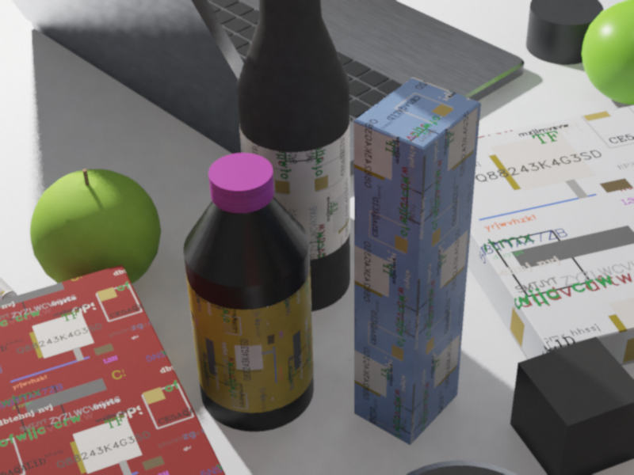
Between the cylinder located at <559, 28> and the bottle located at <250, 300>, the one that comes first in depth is the bottle.
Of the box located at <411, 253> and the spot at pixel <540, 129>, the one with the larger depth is the spot at pixel <540, 129>.
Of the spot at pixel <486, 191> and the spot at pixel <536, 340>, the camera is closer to the spot at pixel <536, 340>.
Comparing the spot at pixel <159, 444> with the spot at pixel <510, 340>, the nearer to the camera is the spot at pixel <159, 444>.
